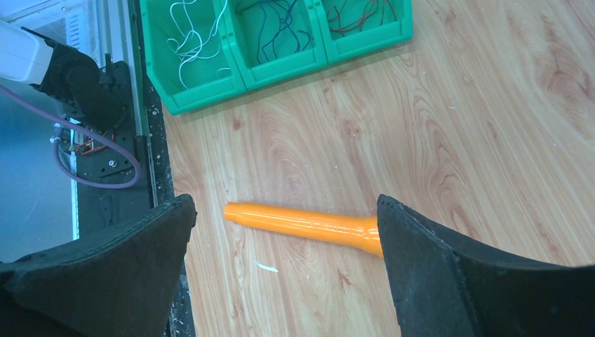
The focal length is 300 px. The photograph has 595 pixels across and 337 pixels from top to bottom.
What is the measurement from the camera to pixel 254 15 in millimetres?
498

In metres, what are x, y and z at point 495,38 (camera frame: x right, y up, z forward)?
(0.281, 0.180, 0.418)

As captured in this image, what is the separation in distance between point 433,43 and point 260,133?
282 millimetres

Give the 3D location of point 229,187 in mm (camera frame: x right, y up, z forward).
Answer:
(-92, -30, 429)

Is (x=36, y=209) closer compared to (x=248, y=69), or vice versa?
(x=248, y=69)

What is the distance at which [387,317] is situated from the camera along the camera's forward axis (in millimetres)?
351

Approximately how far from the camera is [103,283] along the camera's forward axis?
7.9cm

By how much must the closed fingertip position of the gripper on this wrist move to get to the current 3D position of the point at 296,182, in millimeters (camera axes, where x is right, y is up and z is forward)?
(9, -3, 265)

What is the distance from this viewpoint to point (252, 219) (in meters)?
0.385

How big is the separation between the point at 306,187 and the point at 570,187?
315 mm

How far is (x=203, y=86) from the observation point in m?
0.429

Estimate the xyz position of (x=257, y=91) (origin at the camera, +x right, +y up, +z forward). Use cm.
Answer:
(-5.6, 11.5, 46.3)

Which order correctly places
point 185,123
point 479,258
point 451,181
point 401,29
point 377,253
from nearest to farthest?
point 479,258 < point 377,253 < point 451,181 < point 401,29 < point 185,123

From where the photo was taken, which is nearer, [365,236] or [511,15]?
[365,236]

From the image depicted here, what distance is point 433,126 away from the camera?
1.315 feet

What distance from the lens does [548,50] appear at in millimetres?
400

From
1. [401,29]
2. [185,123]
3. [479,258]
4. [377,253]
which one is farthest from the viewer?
[185,123]

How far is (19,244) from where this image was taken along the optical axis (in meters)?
0.460

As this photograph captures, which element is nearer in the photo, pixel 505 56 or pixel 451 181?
pixel 451 181

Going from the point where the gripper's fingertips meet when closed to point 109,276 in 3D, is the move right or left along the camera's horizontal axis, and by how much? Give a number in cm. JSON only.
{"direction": "left", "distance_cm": 4.5}

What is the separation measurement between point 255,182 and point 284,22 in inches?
10.36

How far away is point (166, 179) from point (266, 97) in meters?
0.196

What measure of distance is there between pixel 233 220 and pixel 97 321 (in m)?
0.322

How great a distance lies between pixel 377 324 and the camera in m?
0.351

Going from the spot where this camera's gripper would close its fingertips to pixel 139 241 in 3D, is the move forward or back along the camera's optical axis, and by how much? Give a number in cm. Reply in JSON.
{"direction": "back", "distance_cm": 5.2}

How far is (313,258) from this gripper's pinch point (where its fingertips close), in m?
0.256

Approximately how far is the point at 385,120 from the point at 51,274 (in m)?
0.403
